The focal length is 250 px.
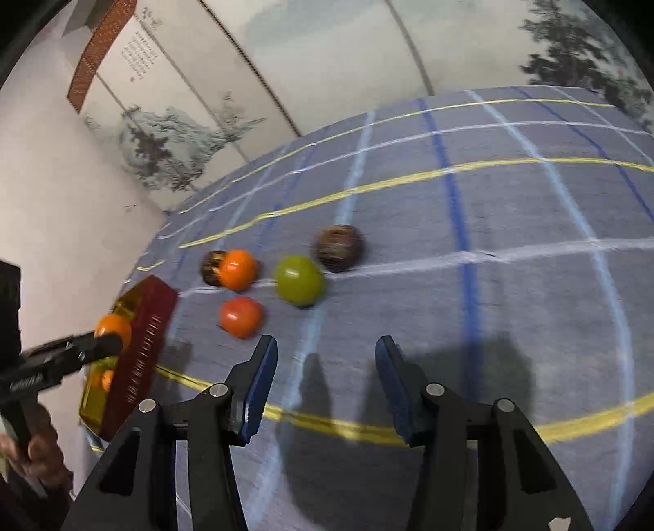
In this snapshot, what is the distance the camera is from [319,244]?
18.6 cm

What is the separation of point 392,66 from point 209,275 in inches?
30.46

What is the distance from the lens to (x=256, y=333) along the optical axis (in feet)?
0.642

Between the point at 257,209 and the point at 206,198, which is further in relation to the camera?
the point at 206,198

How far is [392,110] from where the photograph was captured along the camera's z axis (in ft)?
1.262

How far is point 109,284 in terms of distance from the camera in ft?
4.267

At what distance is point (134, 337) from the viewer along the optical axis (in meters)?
0.233

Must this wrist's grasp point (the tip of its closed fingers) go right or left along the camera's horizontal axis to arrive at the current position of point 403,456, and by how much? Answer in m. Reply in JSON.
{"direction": "right", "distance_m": 0.037}

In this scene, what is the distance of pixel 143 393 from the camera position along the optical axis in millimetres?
216

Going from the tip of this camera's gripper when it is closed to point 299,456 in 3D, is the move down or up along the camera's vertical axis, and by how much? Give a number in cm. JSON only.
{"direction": "down", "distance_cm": 6.7}

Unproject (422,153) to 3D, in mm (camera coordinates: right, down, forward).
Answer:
(110, -141, 245)

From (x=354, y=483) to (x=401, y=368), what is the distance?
71 mm

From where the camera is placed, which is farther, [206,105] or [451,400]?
[206,105]

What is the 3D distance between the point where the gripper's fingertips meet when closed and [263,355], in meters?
0.041

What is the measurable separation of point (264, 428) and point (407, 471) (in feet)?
0.306

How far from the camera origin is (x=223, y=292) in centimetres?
25.7

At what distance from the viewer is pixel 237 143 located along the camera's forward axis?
1088 millimetres

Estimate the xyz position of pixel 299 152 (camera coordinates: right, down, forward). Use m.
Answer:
(-0.050, -0.241, 0.442)

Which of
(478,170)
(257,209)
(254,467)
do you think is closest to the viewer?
(254,467)

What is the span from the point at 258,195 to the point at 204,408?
0.378 meters

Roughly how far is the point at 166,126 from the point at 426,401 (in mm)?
1623

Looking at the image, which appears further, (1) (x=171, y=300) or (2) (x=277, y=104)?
(2) (x=277, y=104)

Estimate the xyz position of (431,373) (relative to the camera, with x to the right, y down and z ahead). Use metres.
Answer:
(0.055, 0.050, 0.116)

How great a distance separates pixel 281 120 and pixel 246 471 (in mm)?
1000

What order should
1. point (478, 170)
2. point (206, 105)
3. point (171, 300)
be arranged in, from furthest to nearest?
1. point (206, 105)
2. point (171, 300)
3. point (478, 170)

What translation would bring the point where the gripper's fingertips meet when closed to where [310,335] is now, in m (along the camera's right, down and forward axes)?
(-0.011, 0.004, 0.040)

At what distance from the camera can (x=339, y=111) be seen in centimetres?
71.8
